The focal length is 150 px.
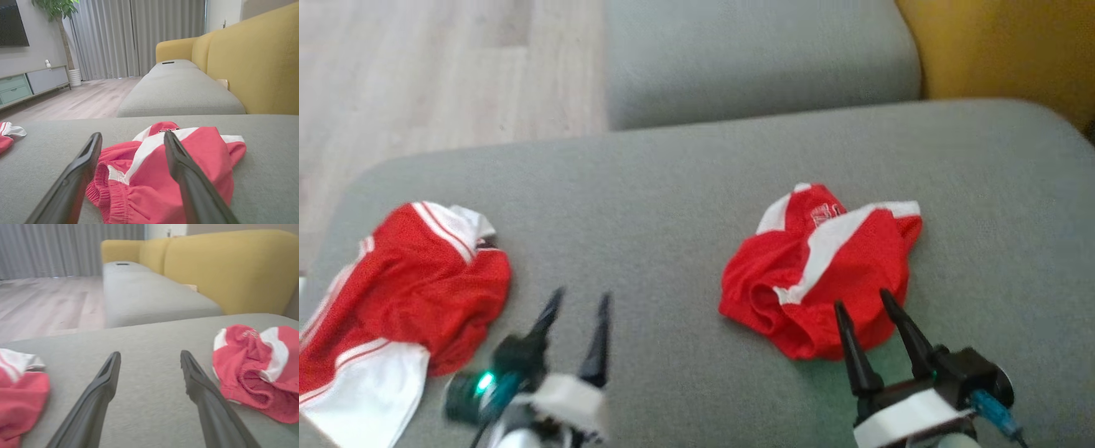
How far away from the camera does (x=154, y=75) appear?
1.284 metres

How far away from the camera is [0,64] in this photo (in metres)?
2.015

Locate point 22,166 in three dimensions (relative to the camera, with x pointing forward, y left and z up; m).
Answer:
(0.279, 0.263, -0.113)

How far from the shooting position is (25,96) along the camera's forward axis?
6.685 ft

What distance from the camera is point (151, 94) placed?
787mm

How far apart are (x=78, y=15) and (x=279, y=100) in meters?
4.367

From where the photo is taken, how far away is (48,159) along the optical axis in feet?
0.965

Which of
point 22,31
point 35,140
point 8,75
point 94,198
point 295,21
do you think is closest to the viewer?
point 94,198

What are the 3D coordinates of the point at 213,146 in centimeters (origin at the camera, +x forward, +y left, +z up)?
(20.4, -8.1, -4.5)

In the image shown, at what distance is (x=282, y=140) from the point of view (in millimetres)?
323

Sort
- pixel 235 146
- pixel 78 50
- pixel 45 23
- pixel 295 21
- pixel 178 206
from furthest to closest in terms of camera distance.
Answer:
pixel 78 50, pixel 45 23, pixel 295 21, pixel 235 146, pixel 178 206

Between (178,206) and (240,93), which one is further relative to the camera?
(240,93)

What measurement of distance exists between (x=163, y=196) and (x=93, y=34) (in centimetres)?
432.9

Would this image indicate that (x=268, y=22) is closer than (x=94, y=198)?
No

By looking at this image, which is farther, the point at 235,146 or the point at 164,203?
the point at 235,146

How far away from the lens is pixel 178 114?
66.7 cm

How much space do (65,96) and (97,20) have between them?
2.164m

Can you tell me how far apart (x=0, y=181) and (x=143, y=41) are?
3890 mm

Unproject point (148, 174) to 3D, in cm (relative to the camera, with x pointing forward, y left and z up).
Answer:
(18.7, 0.1, -7.9)

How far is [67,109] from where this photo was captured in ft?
6.234

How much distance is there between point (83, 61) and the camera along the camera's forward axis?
13.176 feet

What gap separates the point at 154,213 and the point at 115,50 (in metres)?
4.113

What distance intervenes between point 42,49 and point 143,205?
3.649 m
